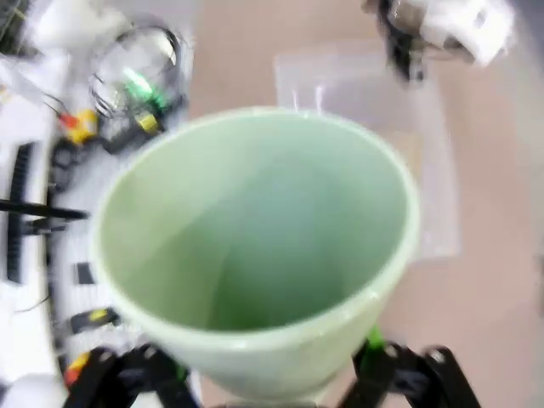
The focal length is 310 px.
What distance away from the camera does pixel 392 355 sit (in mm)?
92

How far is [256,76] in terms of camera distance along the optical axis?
1.691 ft

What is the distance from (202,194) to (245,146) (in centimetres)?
2.5

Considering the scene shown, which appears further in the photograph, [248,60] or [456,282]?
[248,60]

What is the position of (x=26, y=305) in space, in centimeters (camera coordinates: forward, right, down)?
(67.5, -73.4, 27.2)

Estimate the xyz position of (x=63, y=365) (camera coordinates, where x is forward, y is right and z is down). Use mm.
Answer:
(686, -628, 453)

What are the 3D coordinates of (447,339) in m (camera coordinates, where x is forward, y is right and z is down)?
(0.402, 0.273, 0.197)

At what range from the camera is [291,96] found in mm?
496

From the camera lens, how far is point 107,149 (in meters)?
0.70

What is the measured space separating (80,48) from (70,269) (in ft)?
1.89

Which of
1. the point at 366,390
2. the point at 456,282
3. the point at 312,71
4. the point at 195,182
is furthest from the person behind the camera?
the point at 312,71

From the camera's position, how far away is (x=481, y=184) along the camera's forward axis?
1.364 feet

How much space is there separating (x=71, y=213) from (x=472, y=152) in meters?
0.79

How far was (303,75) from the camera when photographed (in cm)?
49.8

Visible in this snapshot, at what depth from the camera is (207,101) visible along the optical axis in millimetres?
528

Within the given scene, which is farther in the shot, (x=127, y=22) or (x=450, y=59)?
(x=127, y=22)

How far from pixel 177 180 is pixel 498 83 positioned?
0.60m

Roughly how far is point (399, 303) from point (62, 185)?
877mm

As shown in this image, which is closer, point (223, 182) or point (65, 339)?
point (223, 182)

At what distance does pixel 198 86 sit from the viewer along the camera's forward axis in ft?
1.76

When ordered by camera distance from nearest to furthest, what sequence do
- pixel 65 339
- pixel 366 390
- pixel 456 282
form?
pixel 366 390
pixel 456 282
pixel 65 339

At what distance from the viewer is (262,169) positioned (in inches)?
4.73

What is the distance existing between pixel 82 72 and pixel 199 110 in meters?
0.64
